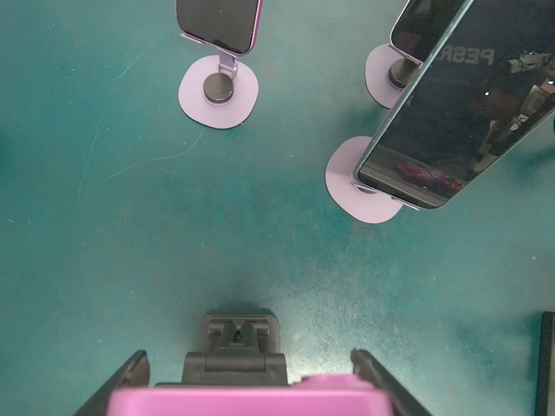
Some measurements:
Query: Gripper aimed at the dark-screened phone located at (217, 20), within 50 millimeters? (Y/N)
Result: N
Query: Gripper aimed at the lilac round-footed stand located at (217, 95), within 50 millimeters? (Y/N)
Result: N
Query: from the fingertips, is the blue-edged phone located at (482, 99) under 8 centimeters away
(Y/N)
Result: N
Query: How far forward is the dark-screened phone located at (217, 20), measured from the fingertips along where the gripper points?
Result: About 0.19 meters.
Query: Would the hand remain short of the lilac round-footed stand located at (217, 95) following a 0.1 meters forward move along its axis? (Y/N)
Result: Y
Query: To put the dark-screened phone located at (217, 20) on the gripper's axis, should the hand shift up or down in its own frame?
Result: Up.
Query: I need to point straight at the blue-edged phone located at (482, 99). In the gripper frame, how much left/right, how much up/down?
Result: Right 0.13 meters, up 0.08 meters.
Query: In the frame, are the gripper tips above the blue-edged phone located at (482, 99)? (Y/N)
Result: N.
